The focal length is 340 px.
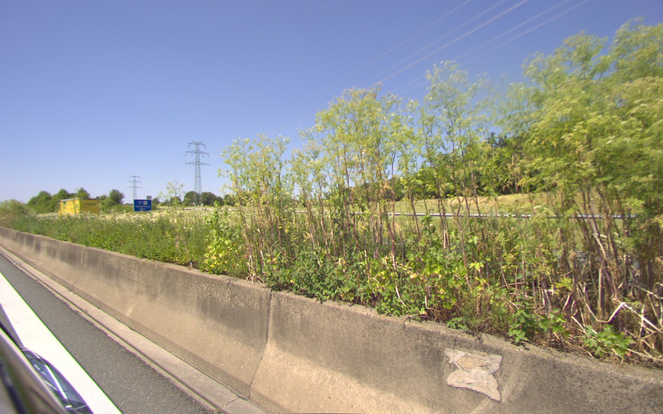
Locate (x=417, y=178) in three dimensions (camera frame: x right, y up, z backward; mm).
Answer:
(668, 194, -2525)

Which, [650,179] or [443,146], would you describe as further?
[443,146]

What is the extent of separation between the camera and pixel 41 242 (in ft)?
32.8

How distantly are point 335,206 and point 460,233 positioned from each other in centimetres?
128

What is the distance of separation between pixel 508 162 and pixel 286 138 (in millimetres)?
1975

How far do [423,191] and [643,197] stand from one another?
1288 mm

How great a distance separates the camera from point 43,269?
8890 mm

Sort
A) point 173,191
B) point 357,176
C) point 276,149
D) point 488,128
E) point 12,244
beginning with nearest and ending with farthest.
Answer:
point 488,128
point 357,176
point 276,149
point 173,191
point 12,244

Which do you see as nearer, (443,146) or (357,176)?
(443,146)

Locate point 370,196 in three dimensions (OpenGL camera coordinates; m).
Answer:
(0.38, 0.08, -3.00)

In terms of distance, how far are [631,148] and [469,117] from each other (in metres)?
0.85

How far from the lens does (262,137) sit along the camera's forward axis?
343 cm

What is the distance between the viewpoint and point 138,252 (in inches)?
212

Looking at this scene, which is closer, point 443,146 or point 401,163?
point 443,146

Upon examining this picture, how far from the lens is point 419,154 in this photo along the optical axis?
243 cm

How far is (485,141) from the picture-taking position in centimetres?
229

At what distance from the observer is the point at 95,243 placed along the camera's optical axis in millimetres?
7144

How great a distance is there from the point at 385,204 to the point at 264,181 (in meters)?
1.22

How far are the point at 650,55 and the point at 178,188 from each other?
4363 mm

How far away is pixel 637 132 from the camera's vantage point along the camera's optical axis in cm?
154

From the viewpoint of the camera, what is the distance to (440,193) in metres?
2.65

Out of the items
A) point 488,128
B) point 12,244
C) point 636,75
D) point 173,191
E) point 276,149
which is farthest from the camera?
point 12,244

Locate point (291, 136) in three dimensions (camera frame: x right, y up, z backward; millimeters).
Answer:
(-338, 672, -3404)
